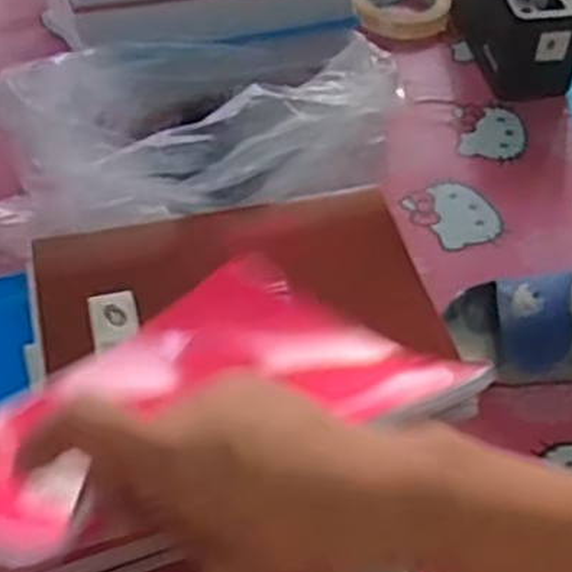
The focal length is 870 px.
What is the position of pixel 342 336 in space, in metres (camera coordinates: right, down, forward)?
(0.036, 0.032, 0.544)

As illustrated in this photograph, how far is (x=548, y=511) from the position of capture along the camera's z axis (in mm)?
282

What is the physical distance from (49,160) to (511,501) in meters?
0.478

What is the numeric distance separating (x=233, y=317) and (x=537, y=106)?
45.2 centimetres

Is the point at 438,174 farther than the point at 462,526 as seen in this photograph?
Yes

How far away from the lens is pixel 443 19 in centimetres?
94.2

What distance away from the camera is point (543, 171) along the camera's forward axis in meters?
0.793

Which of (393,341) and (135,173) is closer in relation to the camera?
(393,341)

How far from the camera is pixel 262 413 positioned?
282mm

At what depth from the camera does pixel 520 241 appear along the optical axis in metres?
0.735

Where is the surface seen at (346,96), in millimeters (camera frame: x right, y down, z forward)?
(50, -153, 710)

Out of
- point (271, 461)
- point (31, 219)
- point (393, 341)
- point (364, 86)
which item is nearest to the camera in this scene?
point (271, 461)

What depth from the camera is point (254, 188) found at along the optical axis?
685 millimetres

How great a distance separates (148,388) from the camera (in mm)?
538

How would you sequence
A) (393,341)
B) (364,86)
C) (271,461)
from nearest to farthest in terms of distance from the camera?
1. (271,461)
2. (393,341)
3. (364,86)

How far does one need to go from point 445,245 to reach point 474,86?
27.2 cm

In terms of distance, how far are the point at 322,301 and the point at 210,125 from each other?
18.8 cm

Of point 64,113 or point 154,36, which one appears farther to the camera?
point 154,36

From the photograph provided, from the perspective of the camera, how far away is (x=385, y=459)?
10.95 inches

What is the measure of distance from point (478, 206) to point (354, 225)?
0.690ft

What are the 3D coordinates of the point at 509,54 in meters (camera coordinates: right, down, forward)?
(0.218, -0.226, 0.845)

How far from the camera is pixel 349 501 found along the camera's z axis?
0.901 ft

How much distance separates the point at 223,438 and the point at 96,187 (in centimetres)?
42.0
